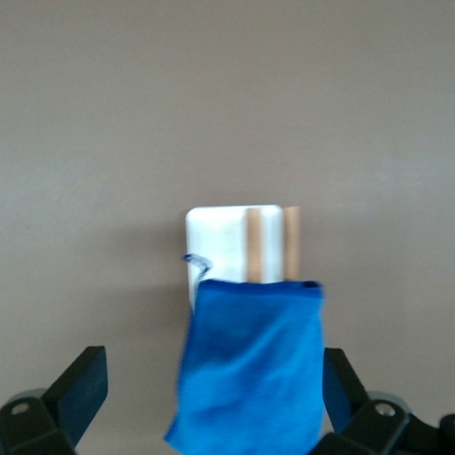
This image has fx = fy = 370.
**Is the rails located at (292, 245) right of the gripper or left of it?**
Right

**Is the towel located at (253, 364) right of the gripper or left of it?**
Right

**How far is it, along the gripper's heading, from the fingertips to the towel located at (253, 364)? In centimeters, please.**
9.8 centimeters

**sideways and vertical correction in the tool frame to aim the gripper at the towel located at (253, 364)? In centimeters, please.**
2.1 centimeters right, then 4.3 centimeters down

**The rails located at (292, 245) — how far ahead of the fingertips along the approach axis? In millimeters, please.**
278 millimeters

